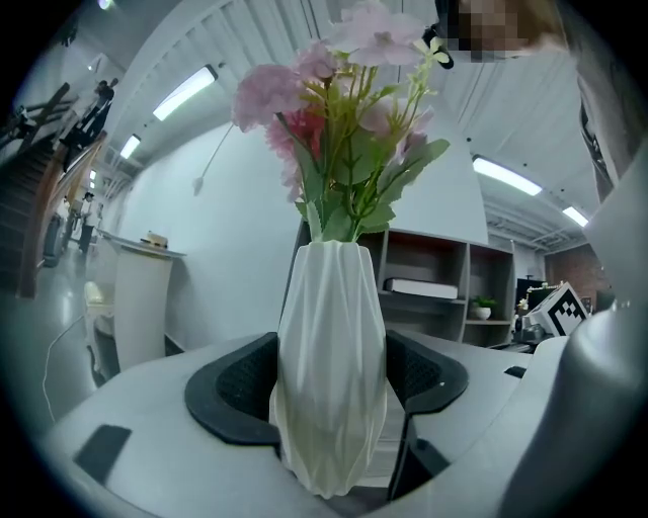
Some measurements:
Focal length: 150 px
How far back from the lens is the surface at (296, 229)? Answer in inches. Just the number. 27.8
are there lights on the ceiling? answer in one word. yes
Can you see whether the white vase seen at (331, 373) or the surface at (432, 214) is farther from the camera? surface at (432, 214)
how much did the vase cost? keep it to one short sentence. i can't tell what the vase cost from a photo.
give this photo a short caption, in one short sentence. a gripper holds a white vase of pink flowers in a bright room with shelves behind it.
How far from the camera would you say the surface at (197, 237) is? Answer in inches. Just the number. 32.4
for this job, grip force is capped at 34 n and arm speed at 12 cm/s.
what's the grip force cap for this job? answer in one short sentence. the grip force is capped at 34 n.
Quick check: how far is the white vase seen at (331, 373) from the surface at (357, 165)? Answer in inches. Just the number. 5.0
